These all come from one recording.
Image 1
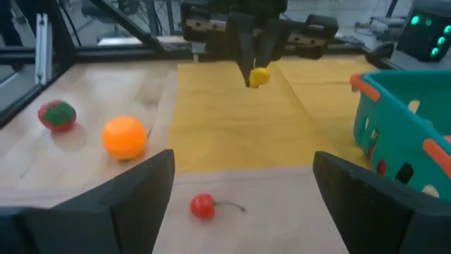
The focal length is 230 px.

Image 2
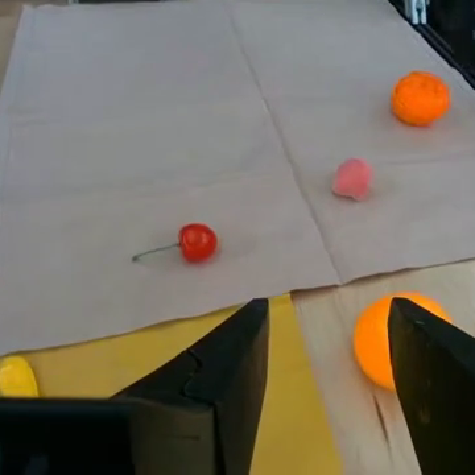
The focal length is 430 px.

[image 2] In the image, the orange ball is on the right.
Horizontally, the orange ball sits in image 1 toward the left.
